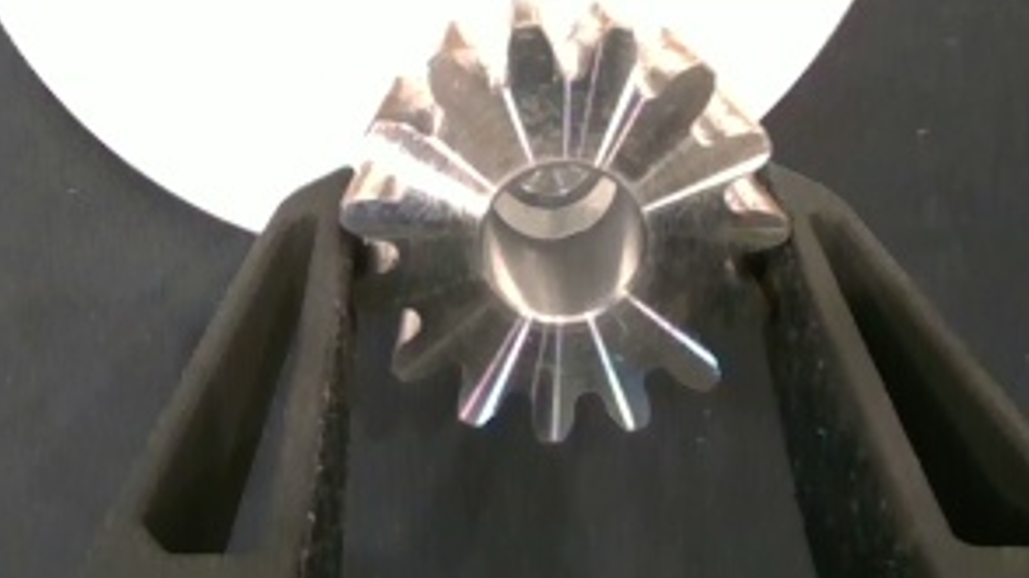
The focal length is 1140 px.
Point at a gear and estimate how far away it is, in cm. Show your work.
Location: (558, 201)
Opposite edges: (462, 419), (645, 45)
Apparent span = √((645 - 462)² + (419 - 45)²) = 416 px
Physical span ≈ 4.0 cm
Distance from the camera = focal length · physical span / apparent span = 1140 · 4.0 / 416 = 11.0 cm
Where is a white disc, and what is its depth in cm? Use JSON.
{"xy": [215, 29], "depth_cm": 16.3}
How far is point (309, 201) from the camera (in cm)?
11.3
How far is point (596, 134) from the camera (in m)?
0.105
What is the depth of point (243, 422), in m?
0.093
